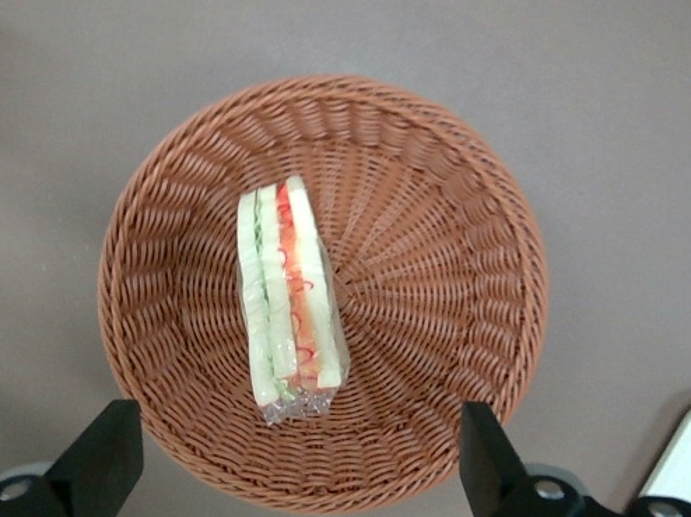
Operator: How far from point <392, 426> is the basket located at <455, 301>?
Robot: Approximately 10.4 centimeters.
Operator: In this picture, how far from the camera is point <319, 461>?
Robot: Roughly 39.8 centimeters.
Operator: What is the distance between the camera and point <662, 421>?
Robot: I'd estimate 43.0 centimeters.
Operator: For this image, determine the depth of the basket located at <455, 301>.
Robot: About 39.8 centimeters from the camera.
